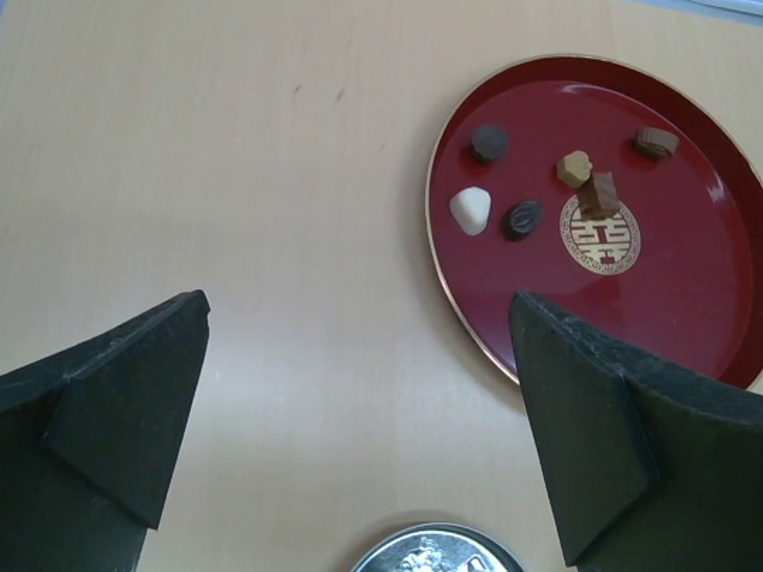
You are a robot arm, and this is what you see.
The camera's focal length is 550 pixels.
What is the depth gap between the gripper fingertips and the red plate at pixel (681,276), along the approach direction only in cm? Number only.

17.1

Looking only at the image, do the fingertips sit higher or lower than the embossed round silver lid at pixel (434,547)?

higher

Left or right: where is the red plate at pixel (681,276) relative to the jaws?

right

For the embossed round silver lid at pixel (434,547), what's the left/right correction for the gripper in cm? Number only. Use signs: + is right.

3.9

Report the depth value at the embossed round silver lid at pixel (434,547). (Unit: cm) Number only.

33.5

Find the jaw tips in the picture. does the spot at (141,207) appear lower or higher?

higher

